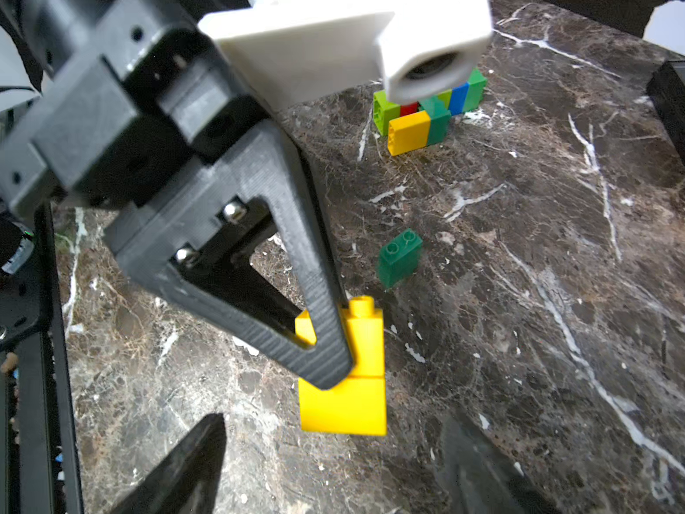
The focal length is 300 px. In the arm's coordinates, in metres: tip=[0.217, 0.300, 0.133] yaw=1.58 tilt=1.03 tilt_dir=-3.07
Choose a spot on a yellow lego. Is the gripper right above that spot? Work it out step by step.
Yellow lego: pixel (349, 398)
Going straight down, the gripper lands at: (334, 430)
Offset right in the picture: about 0.006 m
Offset up in the picture: about 0.009 m
Picture right, in the arm's axes = (cos(yaw), sin(yaw)) = (cos(1.58), sin(1.58)) = (-0.009, 1.000)
Picture up, in the arm's axes = (-sin(yaw), cos(yaw)) = (-1.000, -0.009)
Move = offset right * picture right + offset up * picture up = 0.006 * (-0.009, 1.000) + 0.009 * (-1.000, -0.009) = (-0.009, 0.006) m
New position = tip + move = (0.217, 0.300) + (-0.009, 0.006) = (0.208, 0.306) m
Length of the move = sqrt((-0.009)^2 + 0.006^2) = 0.011 m
Lined up (within 0.02 m)? 0.011 < 0.02, so yes
